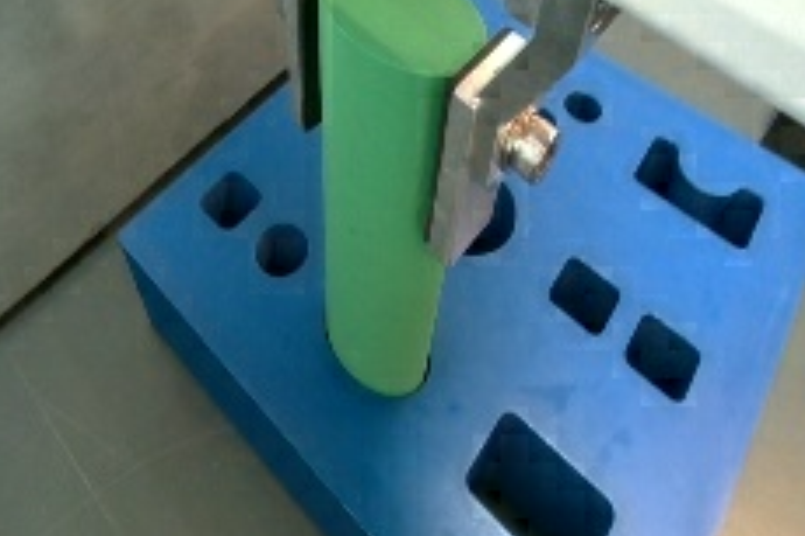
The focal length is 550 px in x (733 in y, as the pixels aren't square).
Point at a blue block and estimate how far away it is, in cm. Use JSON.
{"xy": [544, 520], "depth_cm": 21.7}
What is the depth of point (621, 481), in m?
0.18
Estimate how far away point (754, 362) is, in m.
0.21
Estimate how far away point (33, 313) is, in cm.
28.2
